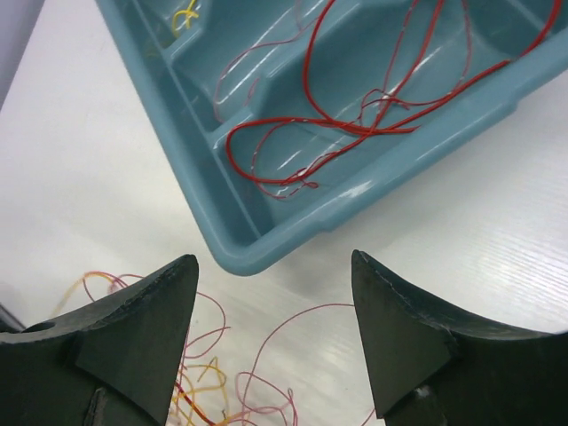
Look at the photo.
If you stretched a string from the spot at pixel 209,279 straight to the spot at pixel 474,189, how long would it be? [millimetres]
261 mm.
what is distance between the spot at pixel 410,219 and the spot at pixel 525,299
[millimetres]
101 mm.
Between the spot at pixel 209,279 and the spot at pixel 525,299, which is further from where the shot was taken?
The spot at pixel 209,279.
How far does the spot at pixel 157,216 sit from the spot at pixel 335,411? [millimetres]
274 mm.
